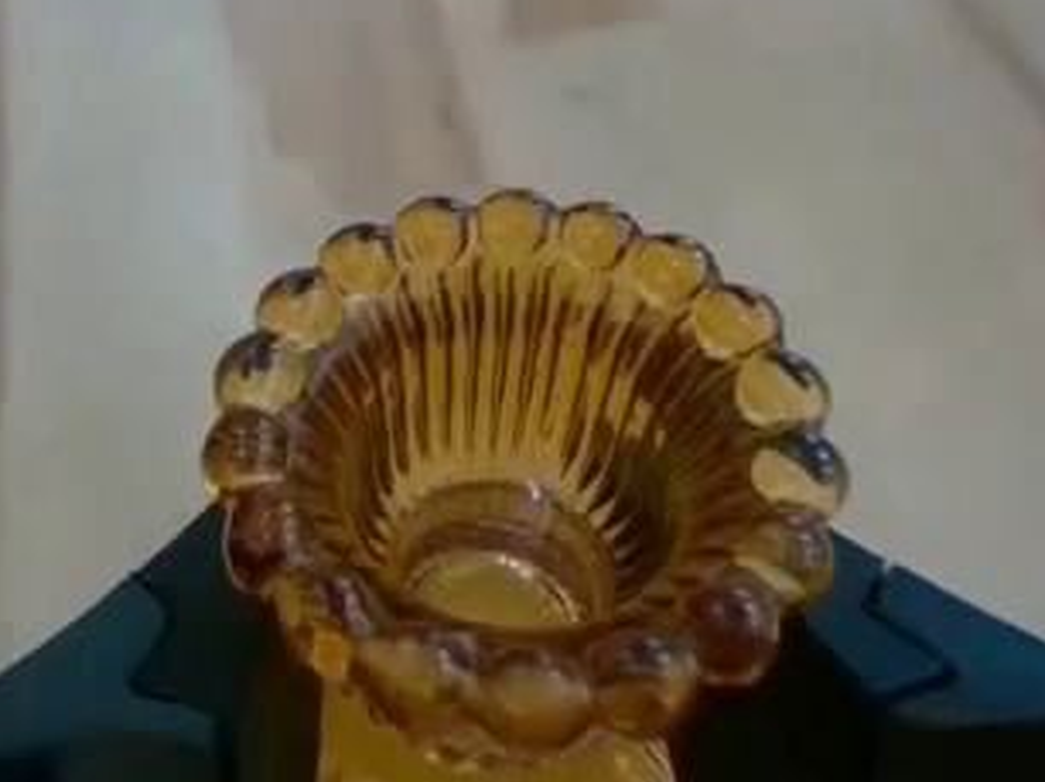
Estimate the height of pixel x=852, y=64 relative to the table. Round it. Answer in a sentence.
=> It's 0.00 metres up.
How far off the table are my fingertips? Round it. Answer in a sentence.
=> The drop is 0.05 metres.
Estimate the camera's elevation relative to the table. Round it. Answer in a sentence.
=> It's 0.15 metres up.
